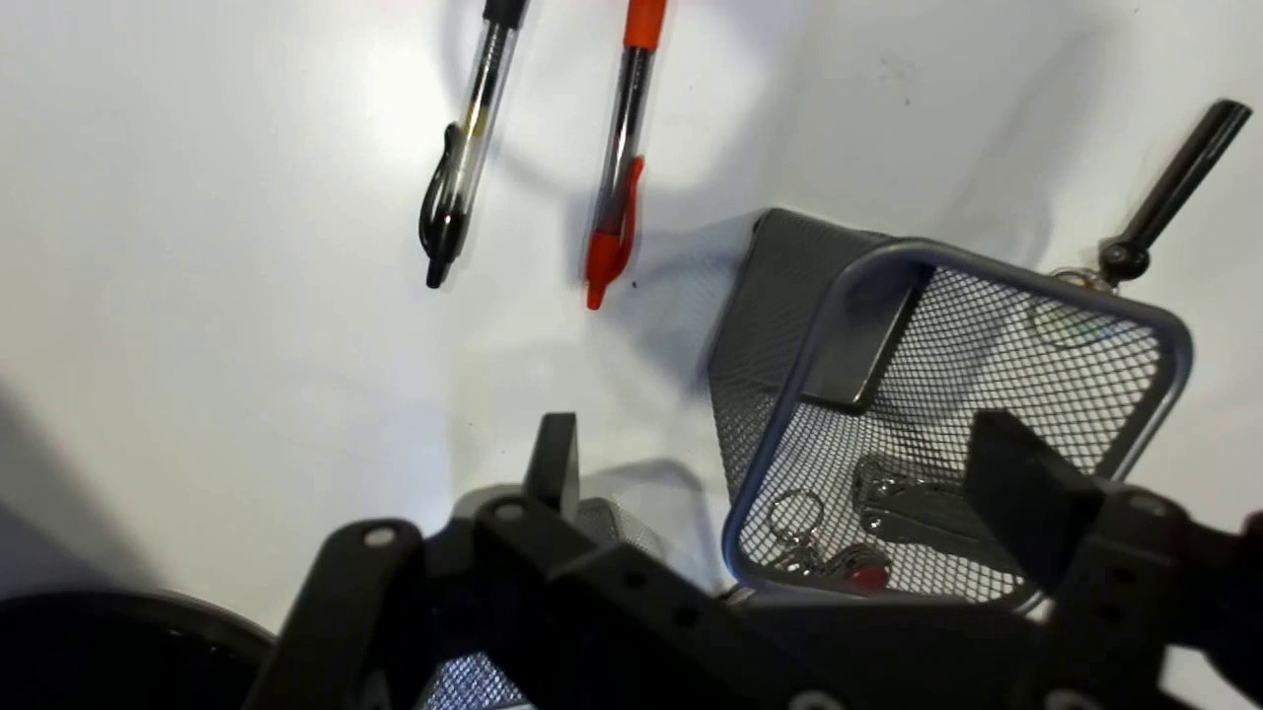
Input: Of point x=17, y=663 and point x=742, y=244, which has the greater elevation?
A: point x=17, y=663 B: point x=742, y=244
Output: A
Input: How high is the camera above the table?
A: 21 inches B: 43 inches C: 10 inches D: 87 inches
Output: C
